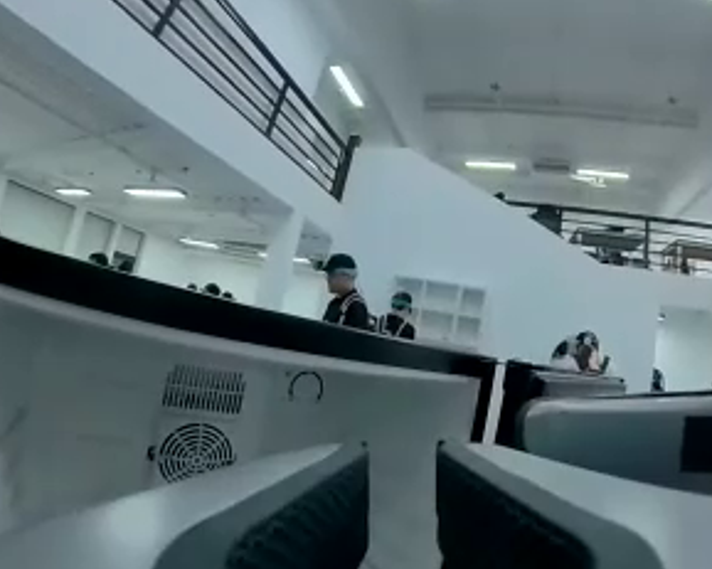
the depth at the spot at pixel <388, 166>?
a) 14.4 ft b) 30.0 ft

a) 14.4 ft

Verify: the spot at pixel <284, 149> has smaller depth from the camera than the spot at pixel <119, 230>.
a) Yes b) No

a) Yes

How far is the spot at pixel <582, 195> from the spot at pixel <284, 149>?
a) 14.9 ft b) 9.5 ft

a) 14.9 ft

